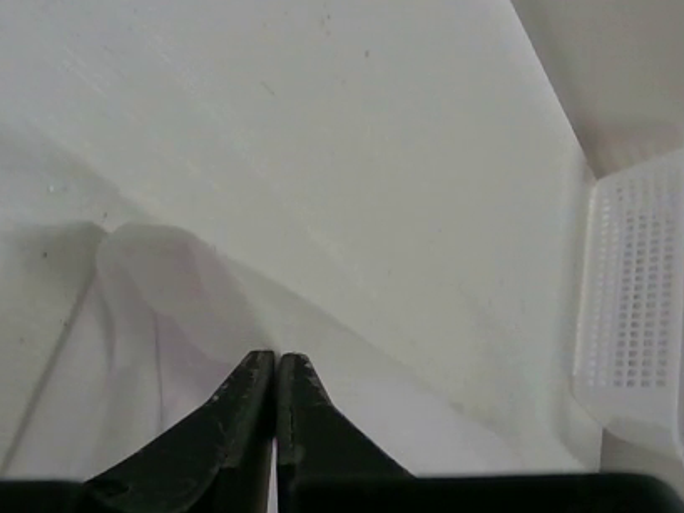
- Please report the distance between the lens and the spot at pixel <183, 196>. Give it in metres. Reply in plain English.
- Judging by eye, the spot at pixel <183, 196> is 0.27 m from the camera.
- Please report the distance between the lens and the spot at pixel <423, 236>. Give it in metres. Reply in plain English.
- Judging by eye, the spot at pixel <423, 236> is 0.44 m from the camera.
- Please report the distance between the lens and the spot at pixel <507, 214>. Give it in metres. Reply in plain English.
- Judging by eye, the spot at pixel <507, 214> is 0.57 m from the camera.
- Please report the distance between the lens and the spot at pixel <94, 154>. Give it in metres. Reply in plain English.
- Judging by eye, the spot at pixel <94, 154> is 0.23 m from the camera.
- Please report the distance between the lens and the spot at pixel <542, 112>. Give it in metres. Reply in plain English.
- Judging by eye, the spot at pixel <542, 112> is 0.66 m from the camera.
